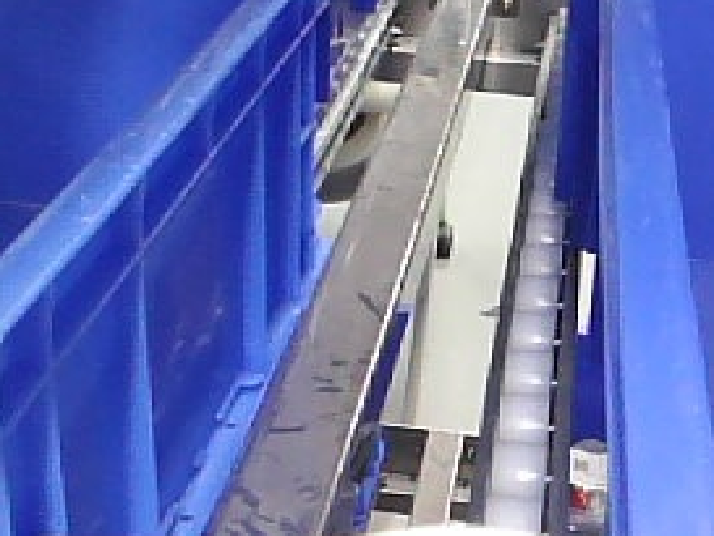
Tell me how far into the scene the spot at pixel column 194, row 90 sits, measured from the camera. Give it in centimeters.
39.4 centimeters

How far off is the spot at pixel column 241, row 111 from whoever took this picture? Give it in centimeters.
46.6 centimeters

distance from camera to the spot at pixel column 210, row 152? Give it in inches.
16.9 inches

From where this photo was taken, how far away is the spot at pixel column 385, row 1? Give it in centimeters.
100.0 centimeters

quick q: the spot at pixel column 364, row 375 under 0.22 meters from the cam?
No

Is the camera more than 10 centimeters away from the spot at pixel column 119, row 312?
Yes

